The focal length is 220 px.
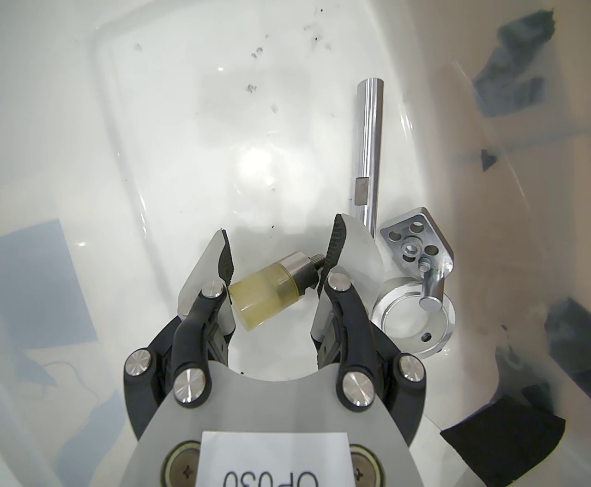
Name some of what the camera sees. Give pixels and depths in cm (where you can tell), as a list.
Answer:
- clear plastic tray (185, 139)
- yellowish rubber bumper (265, 290): 11.0 cm
- steel rod (370, 148): 12.3 cm
- small pin (431, 288): 11.9 cm
- aluminium ring (411, 317)

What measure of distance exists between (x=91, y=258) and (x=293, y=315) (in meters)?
0.140

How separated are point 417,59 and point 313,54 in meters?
0.059

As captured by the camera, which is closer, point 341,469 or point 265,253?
point 341,469

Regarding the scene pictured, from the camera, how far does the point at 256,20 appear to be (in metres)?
0.120

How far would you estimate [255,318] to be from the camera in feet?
0.354

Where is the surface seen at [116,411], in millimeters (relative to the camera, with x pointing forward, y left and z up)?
(167, 123, -129)

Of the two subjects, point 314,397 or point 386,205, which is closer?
point 314,397

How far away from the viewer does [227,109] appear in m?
0.129

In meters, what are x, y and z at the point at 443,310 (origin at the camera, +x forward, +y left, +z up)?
(0.133, -0.103, -0.043)

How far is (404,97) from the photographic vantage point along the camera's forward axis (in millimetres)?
118

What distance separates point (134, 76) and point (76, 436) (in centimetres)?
28.4

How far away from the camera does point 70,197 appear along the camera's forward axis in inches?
5.75

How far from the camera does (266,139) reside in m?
0.129

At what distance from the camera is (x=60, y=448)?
18.4cm

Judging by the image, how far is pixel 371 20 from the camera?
0.114m

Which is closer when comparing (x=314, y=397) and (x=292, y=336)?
(x=314, y=397)

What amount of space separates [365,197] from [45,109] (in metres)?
0.215
